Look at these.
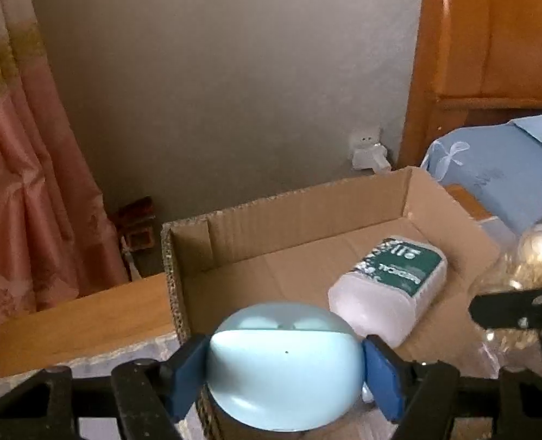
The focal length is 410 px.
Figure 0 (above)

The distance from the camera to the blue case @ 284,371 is 0.124 m.
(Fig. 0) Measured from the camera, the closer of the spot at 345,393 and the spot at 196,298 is the spot at 345,393.
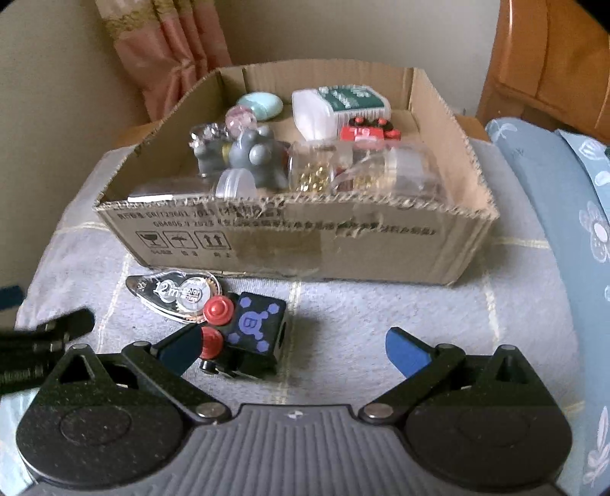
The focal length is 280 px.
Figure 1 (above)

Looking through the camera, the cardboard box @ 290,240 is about 0.161 m away.
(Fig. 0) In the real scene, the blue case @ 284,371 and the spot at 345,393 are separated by 0.022 m, point to point.
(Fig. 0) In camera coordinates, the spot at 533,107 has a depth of 0.771 m.
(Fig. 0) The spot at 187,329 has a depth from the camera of 0.267 m.
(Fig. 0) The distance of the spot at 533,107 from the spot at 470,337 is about 0.746 m.
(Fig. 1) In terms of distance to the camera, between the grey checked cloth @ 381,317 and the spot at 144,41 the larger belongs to the spot at 144,41.
